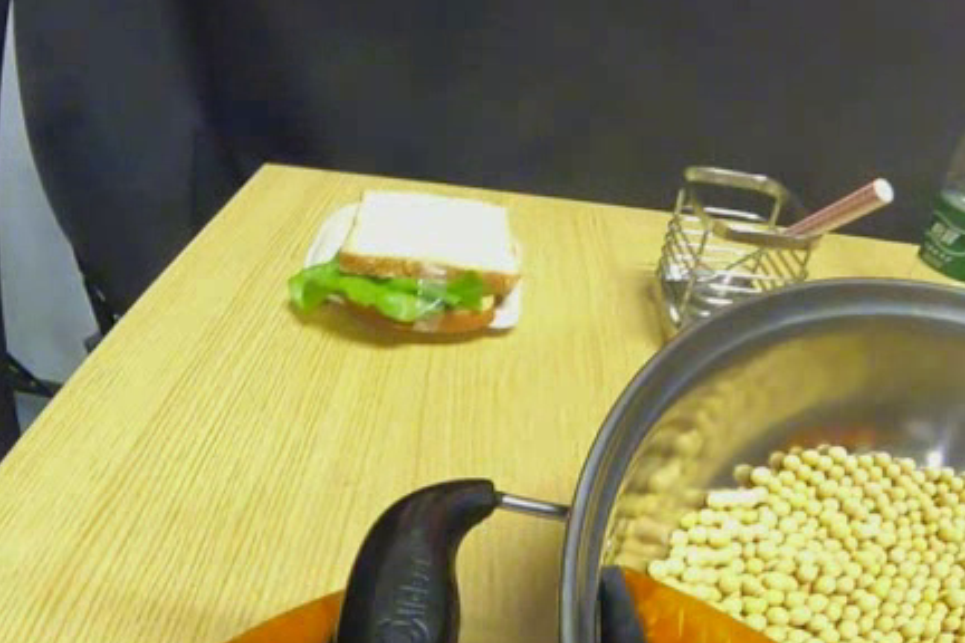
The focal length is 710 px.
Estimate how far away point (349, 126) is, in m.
0.740
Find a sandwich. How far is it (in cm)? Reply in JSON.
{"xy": [418, 273], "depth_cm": 40.6}
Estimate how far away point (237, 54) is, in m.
0.704
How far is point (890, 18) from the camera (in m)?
0.611
